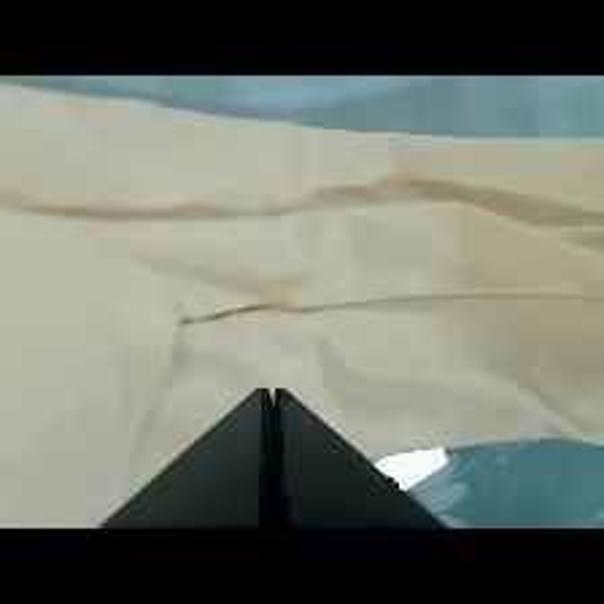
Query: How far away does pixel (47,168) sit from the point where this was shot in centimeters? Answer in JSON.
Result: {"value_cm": 26.2}
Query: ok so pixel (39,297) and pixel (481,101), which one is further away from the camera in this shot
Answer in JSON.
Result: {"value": "pixel (481,101)"}
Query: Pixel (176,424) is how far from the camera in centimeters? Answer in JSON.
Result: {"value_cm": 29.3}
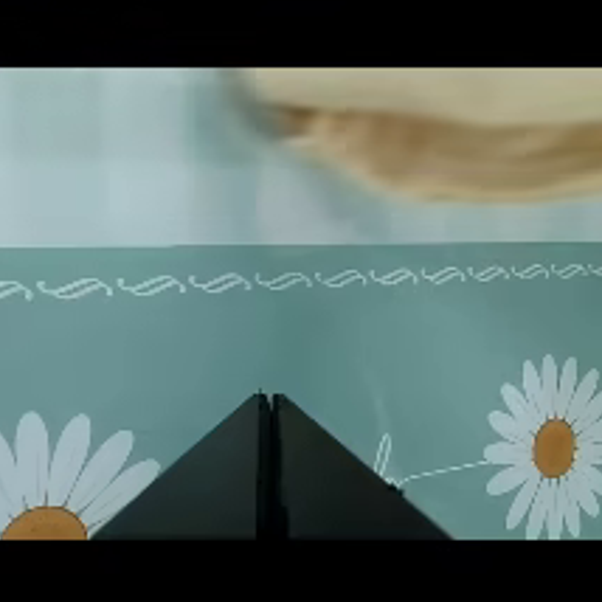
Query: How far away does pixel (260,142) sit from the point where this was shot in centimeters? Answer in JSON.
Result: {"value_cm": 34.3}
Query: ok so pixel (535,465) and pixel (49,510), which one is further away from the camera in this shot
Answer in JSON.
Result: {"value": "pixel (535,465)"}
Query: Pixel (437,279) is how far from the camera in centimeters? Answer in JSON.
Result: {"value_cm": 39.2}
